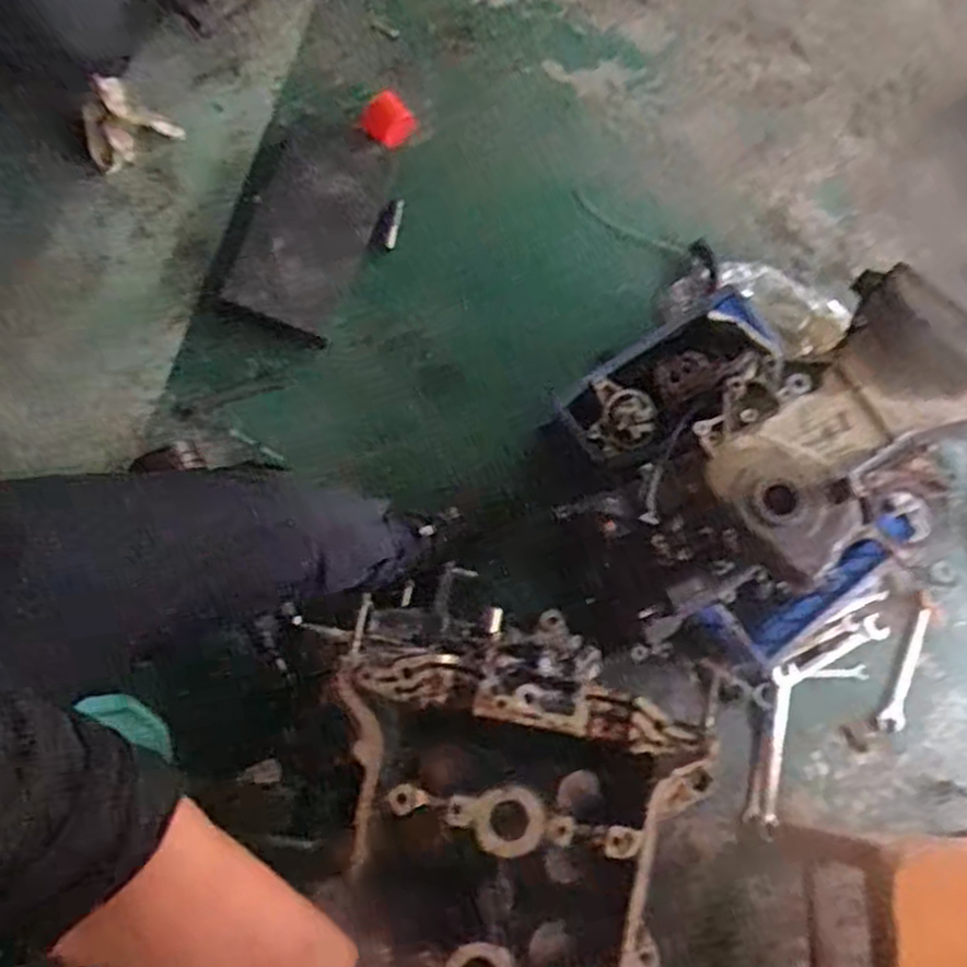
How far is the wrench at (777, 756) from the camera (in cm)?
108.3
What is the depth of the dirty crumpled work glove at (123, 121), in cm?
110.8
